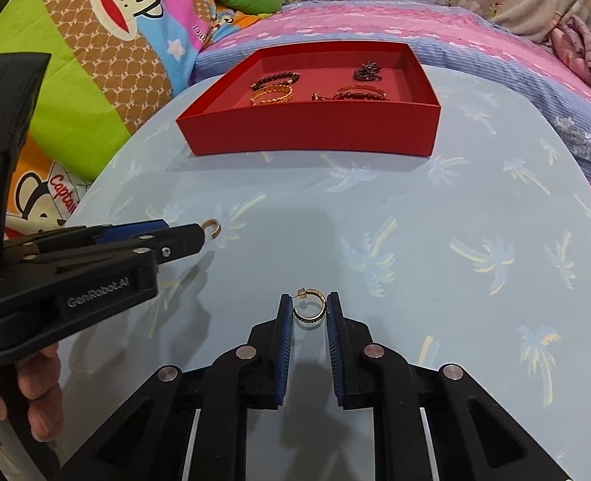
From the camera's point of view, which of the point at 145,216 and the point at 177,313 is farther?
the point at 145,216

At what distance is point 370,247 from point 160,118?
40.7 cm

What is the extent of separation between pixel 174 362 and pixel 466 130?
0.327 m

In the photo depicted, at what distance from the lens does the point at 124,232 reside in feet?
0.449

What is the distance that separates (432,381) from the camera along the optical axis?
0.065m

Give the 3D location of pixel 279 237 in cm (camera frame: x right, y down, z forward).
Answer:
(-1.1, -0.2, 17.7)

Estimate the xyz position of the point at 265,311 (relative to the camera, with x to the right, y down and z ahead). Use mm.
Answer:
(-18, 42, 149)

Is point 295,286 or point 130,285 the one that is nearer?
point 130,285

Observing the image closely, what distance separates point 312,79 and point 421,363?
369mm

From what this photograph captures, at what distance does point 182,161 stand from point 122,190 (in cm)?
8.9

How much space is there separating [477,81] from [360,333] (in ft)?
1.429

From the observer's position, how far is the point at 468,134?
20.5cm

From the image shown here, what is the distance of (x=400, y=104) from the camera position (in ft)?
0.522

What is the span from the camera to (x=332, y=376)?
12.1 cm

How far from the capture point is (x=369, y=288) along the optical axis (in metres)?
0.144

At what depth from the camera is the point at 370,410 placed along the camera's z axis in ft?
0.348

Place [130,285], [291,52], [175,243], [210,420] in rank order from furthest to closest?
[291,52] > [175,243] > [130,285] > [210,420]

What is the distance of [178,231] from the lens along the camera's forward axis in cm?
13.8

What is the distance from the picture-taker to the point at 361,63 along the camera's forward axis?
1.064 feet

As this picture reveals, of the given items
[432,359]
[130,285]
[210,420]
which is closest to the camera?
[210,420]

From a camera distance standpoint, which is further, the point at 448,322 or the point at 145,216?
the point at 145,216

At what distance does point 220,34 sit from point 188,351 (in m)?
0.782

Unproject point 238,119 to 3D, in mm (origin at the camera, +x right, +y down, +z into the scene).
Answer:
(-51, -105, 206)
